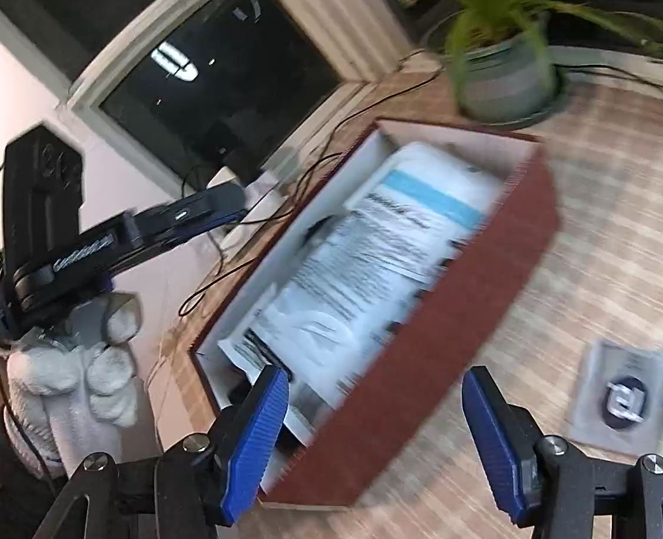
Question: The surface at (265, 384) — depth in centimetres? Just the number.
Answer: 10.6

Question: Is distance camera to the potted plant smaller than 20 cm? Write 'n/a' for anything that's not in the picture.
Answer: no

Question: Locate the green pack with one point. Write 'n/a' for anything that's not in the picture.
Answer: n/a

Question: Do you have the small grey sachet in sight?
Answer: yes

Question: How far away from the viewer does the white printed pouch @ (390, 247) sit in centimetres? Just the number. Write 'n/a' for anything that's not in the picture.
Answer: 25.7

